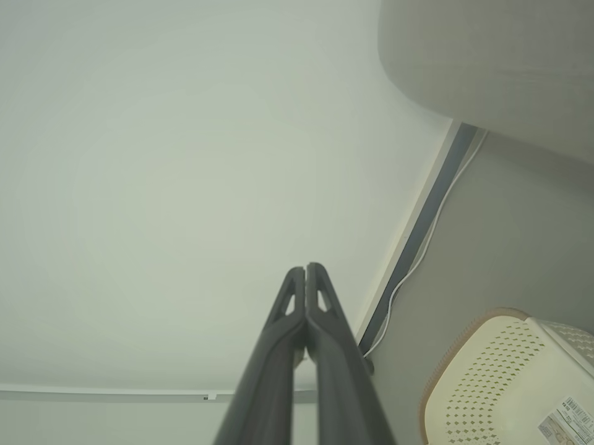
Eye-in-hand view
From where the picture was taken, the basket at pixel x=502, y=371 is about 457 millimeters away.
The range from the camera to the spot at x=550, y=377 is 418 millimeters.
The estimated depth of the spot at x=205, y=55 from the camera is 547 millimeters.
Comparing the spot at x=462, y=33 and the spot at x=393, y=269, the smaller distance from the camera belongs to the spot at x=462, y=33.
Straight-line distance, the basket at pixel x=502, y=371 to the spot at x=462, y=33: 485 millimeters.
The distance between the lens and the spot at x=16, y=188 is 591 millimeters.
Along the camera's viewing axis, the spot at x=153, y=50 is 531 millimeters out.
